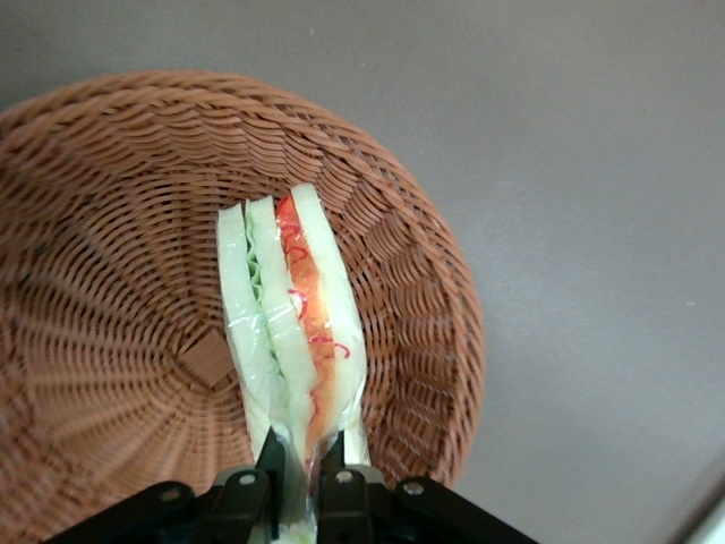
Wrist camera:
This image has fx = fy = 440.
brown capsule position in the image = No brown capsule in this image
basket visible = Yes
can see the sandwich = Yes
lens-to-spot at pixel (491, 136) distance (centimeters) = 26.5
